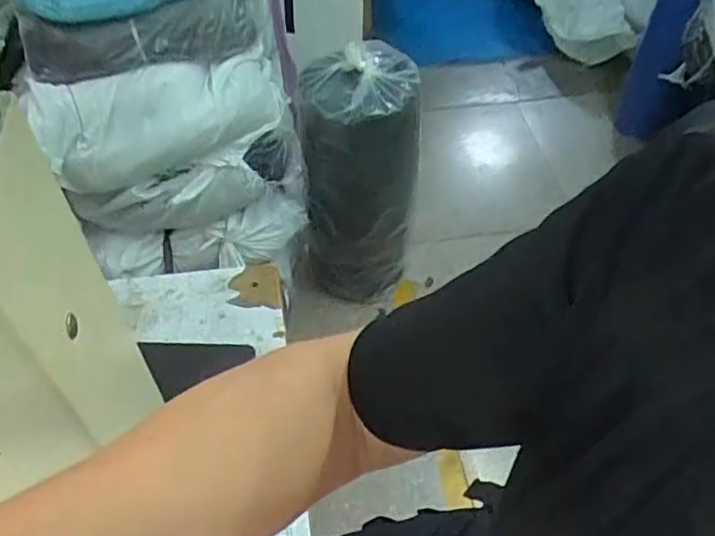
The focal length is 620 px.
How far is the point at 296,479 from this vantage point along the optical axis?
333 mm

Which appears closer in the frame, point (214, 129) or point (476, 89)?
point (214, 129)

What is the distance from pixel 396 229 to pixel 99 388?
1126mm

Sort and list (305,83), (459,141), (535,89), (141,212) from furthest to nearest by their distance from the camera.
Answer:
(535,89), (459,141), (141,212), (305,83)

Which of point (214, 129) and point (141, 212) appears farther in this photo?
point (141, 212)

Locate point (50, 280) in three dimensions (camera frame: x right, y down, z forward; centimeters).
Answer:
(-23.1, 0.9, 46.7)

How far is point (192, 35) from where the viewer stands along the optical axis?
3.450 feet

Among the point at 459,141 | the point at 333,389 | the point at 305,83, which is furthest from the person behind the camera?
the point at 459,141

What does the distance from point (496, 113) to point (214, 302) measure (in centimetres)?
138.2

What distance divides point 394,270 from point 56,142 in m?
0.880

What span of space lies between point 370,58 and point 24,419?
2.923 ft

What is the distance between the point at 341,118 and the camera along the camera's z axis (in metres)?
1.147

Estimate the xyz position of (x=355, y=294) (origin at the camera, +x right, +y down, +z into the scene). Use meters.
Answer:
(-0.005, 0.073, 1.698)

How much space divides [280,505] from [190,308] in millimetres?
528

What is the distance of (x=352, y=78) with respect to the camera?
1103 mm

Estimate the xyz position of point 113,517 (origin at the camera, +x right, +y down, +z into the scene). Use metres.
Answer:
(-0.110, 0.112, 0.278)

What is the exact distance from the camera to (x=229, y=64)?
3.405ft

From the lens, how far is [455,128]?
5.825 feet

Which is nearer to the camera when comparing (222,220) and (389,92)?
(389,92)

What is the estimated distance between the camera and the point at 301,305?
1640 millimetres

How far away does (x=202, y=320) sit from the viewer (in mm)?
812

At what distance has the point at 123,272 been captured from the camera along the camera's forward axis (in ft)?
4.613

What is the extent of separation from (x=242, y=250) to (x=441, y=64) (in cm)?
77.6
